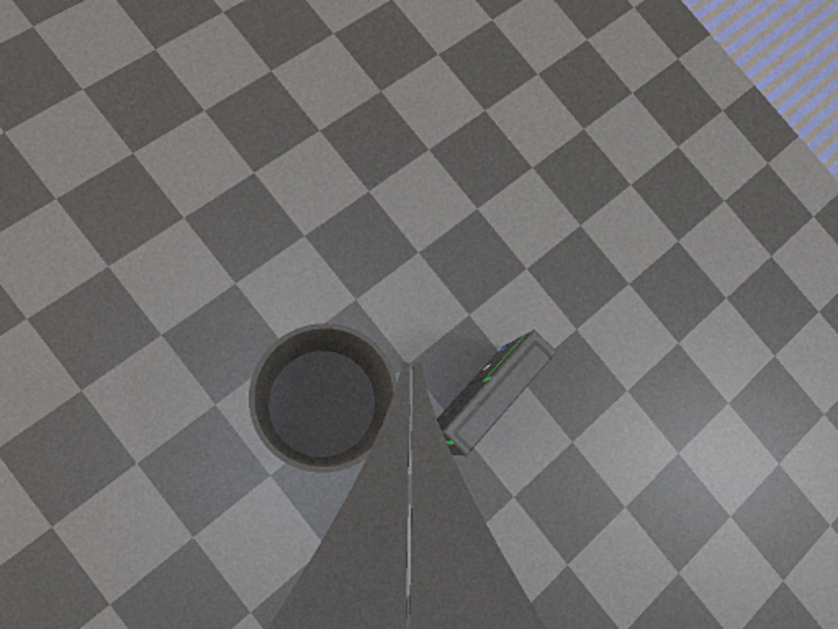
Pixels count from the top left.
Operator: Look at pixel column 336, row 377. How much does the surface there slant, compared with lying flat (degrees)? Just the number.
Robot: 0
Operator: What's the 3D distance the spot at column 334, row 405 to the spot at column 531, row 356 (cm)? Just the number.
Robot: 9.1
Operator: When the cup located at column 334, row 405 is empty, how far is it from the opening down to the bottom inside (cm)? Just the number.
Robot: 3.8
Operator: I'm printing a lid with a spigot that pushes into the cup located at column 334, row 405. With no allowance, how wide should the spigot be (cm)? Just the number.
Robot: 5.5
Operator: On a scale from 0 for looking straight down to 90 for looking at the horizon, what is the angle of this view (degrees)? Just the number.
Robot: 16
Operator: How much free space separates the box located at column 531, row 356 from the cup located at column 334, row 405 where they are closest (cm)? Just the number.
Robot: 2.0
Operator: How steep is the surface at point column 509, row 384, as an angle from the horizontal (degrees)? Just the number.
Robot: 0
